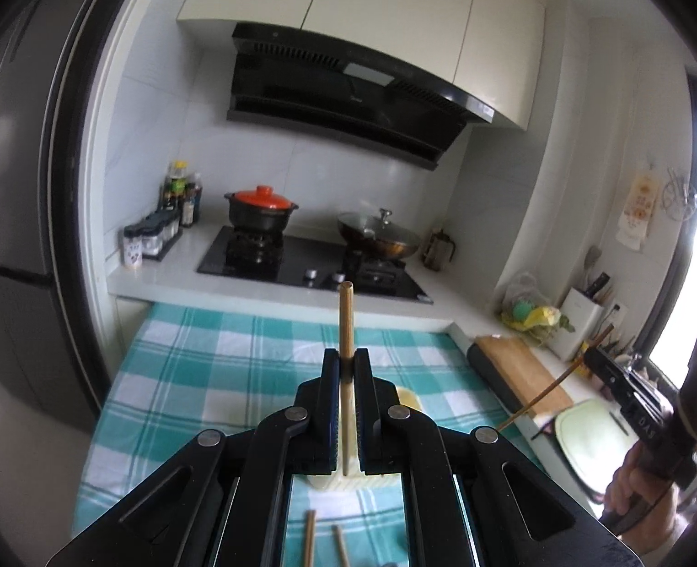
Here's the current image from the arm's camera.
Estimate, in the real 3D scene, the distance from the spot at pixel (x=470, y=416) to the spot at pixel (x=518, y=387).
roughly 5.7in
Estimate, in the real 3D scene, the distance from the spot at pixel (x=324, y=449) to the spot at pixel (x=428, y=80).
roughly 37.7in
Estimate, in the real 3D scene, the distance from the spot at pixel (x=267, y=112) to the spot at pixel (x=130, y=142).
roughly 20.5in
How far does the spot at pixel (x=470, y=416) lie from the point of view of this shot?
roughly 22.3in
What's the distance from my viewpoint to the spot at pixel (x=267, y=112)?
roughly 34.1in
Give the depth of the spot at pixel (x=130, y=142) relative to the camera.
roughly 19.8in
